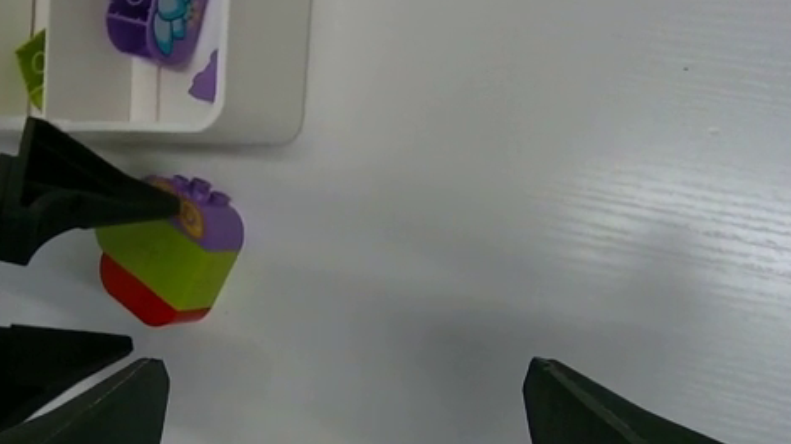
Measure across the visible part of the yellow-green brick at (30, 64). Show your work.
True size ≈ 4.0 cm
Opposite edges: (30, 39), (30, 103)
Size in the image = 103 − 39 = 64 px
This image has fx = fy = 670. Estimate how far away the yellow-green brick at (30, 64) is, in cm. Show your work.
Depth = focal length × true size ÷ size in the image = 670 × 4.0 ÷ 64 = 41.9 cm
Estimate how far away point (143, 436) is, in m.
0.132
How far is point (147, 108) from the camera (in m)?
0.399
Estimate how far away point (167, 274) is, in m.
0.363
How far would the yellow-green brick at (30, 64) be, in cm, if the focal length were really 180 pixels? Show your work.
Depth = focal length × true size ÷ size in the image = 180 × 4.0 ÷ 64 = 11.2 cm
